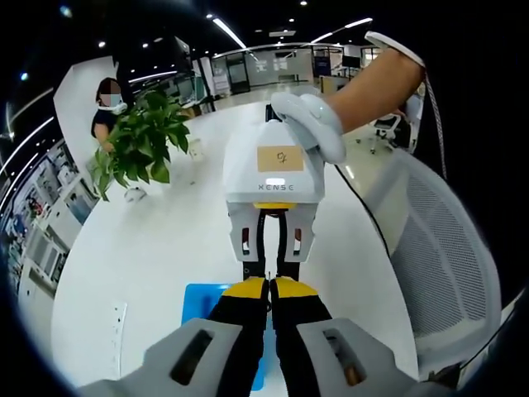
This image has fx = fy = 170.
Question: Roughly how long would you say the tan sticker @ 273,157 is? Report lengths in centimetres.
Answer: Estimated 2.5 cm.

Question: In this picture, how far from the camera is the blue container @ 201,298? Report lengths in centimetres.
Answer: I'd say 25.9 cm.

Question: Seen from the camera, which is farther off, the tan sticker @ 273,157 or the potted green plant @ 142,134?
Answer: The more distant is the potted green plant.

